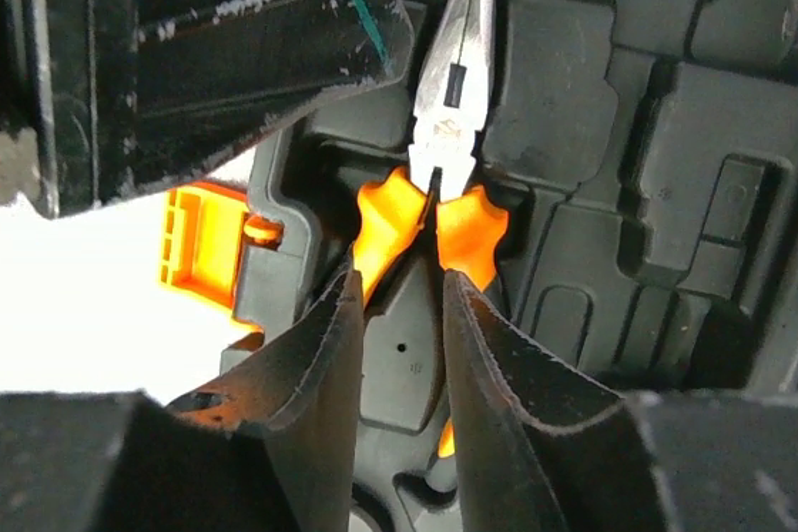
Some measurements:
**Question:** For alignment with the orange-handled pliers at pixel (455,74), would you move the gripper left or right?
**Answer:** right

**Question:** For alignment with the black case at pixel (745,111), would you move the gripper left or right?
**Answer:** right

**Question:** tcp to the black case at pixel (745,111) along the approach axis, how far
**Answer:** 3.6 cm

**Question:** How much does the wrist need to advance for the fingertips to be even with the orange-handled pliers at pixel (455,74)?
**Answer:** 4.8 cm

